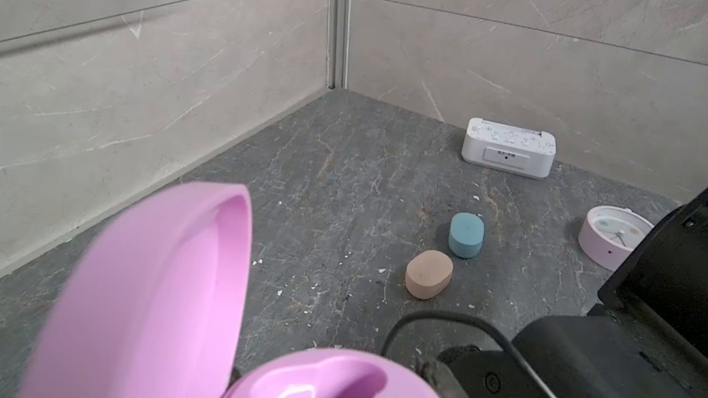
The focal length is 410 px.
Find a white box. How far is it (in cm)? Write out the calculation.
Position in the image: (516, 150)
Opposite edges: (465, 139), (553, 157)
Apparent size = sqrt((553 - 465)**2 + (157 - 139)**2) = 90 px
True size ~ 13.5 cm
Distance from the camera = focal length * true size / apparent size = 410 * 13.5 / 90 = 61.5 cm
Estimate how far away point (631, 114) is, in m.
0.677
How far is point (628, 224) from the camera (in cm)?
54.0
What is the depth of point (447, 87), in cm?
84.4
